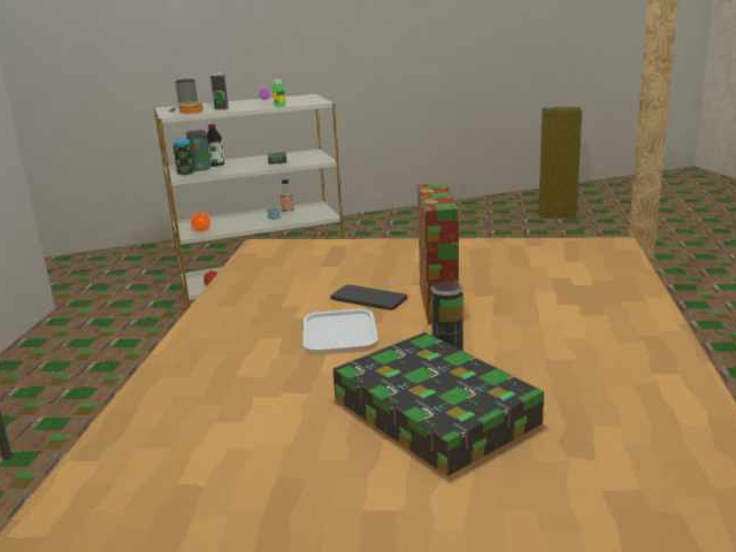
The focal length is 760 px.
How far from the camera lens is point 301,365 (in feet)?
4.270

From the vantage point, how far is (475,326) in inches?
55.33

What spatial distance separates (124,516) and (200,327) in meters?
0.548

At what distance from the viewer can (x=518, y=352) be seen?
129.9 centimetres

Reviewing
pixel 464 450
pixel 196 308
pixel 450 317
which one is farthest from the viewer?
pixel 196 308

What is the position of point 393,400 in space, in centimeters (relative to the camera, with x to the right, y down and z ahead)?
(3.7, 17.7, 107.0)

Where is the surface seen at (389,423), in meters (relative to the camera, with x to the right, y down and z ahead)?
(0.031, 0.210, 1.075)

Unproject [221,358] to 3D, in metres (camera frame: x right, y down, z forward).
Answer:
(-0.256, 0.144, 1.342)

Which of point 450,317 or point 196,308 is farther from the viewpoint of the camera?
point 196,308

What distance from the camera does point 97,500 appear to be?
0.992 m

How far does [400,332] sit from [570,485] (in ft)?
1.673

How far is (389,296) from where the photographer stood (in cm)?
153.7

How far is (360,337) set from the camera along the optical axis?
1.381 m

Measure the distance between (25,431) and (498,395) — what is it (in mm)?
2099

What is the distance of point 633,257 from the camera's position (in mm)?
1692

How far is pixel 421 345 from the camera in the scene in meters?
1.223

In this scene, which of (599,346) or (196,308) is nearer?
(599,346)

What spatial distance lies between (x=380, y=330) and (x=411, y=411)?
380 millimetres

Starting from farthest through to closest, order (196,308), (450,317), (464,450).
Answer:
(196,308) > (450,317) > (464,450)

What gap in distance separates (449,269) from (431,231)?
0.081 meters

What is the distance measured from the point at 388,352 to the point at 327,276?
1.645 ft

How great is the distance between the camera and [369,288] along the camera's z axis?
5.191 feet
